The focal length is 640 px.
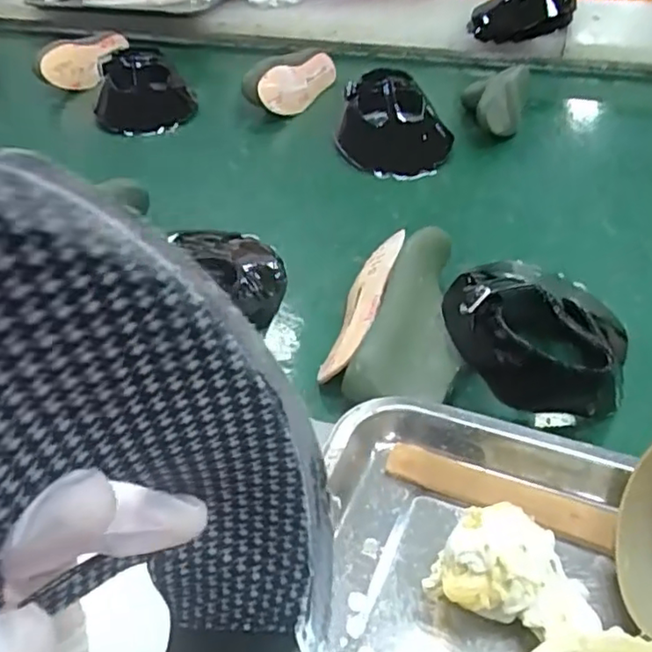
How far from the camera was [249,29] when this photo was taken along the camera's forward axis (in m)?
1.092

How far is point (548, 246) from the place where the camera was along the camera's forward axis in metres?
0.626

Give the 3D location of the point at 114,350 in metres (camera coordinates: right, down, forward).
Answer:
(-0.039, 0.004, 0.117)

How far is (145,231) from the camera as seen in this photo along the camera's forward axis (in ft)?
0.352

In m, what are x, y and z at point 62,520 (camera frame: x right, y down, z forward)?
(-0.050, 0.037, 0.122)

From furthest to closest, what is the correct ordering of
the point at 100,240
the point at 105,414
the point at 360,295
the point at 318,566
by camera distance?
the point at 360,295 > the point at 318,566 > the point at 105,414 > the point at 100,240

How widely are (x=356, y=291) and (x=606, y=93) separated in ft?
2.032

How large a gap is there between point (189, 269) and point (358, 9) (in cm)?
112.7

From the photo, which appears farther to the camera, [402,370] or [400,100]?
[400,100]

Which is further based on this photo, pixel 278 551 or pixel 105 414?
pixel 278 551

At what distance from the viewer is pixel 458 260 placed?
61.5 cm

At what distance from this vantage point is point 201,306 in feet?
0.398

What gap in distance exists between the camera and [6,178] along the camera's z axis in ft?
0.286

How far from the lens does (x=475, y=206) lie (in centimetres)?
68.2

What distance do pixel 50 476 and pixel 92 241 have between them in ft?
0.173

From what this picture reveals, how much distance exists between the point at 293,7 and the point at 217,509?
3.535 feet

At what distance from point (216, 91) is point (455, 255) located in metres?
0.581

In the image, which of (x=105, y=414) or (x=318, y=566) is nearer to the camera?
(x=105, y=414)

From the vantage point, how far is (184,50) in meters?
1.164

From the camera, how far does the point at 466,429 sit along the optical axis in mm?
373

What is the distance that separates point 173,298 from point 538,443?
11.57 inches

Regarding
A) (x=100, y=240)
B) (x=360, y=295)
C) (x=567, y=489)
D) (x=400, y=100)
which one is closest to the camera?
(x=100, y=240)

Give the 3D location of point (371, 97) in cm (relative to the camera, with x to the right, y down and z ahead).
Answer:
(5.7, -28.7, 80.9)
